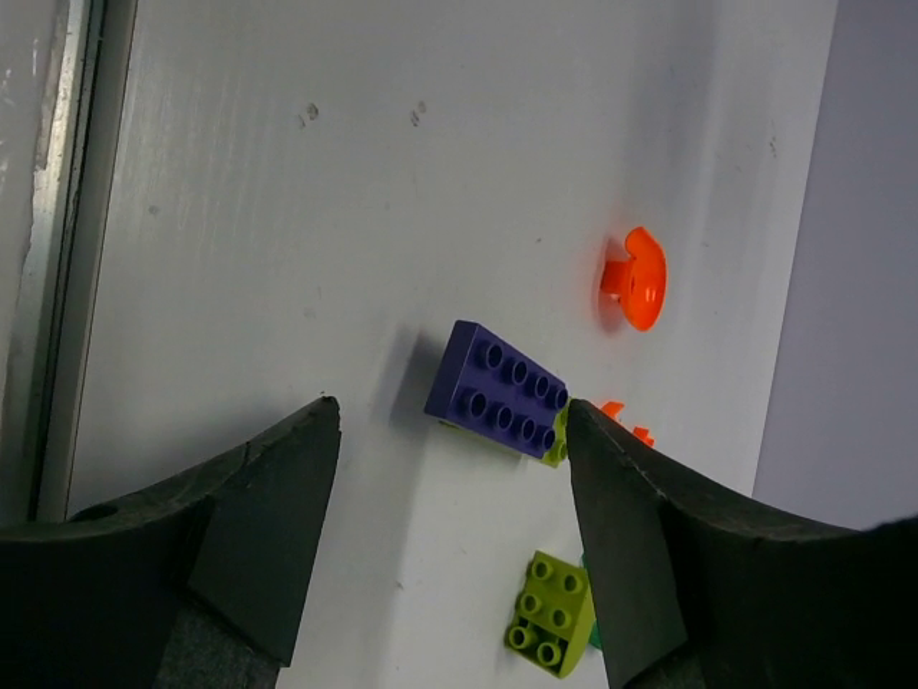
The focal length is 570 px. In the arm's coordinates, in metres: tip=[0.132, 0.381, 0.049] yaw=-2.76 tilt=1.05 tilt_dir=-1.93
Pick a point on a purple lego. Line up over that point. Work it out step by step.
Purple lego: at (489, 391)
Spot straight below the gripper: (353, 386)
Error right in the picture ≈ 0.031 m
Error up in the picture ≈ -0.003 m
Picture right, in the arm's axes = (cos(yaw), sin(yaw)) = (cos(-2.76), sin(-2.76)) = (-0.928, -0.372)
Picture up, in the arm's axes = (-sin(yaw), cos(yaw)) = (0.372, -0.928)
Move = error right * picture right + error up * picture up = 0.031 * (-0.928, -0.372) + (-0.003) * (0.372, -0.928) = (-0.030, -0.009) m
New position = tip + move = (0.132, 0.381) + (-0.030, -0.009) = (0.102, 0.372) m
Distance to move = sqrt((-0.030)^2 + (-0.009)^2) = 0.031 m
Lined up before the move (within 0.02 m)? 0.031 >= 0.02, so no
